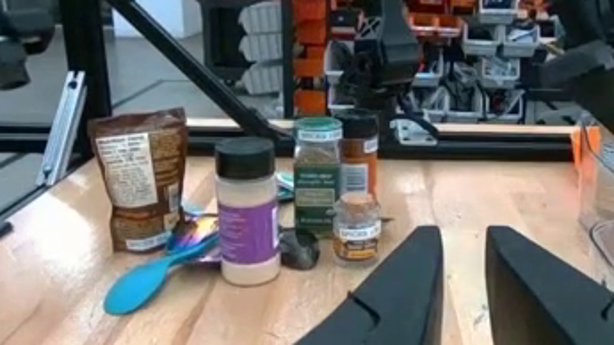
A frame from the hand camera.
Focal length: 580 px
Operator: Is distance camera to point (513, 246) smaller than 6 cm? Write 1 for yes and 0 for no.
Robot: 0
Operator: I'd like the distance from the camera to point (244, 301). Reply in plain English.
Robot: From the lens, point (244, 301) is about 44.5 cm away.
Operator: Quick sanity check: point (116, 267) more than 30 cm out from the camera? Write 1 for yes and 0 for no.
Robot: 1
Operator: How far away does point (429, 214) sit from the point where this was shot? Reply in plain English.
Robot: From the viewpoint of this photo, point (429, 214) is 58.2 cm away.
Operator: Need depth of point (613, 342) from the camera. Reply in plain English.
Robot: Point (613, 342) sits 5.9 cm from the camera.
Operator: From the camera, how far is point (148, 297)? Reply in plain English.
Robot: Point (148, 297) has a depth from the camera of 45.4 cm.
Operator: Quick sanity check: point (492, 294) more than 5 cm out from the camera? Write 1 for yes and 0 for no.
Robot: 1
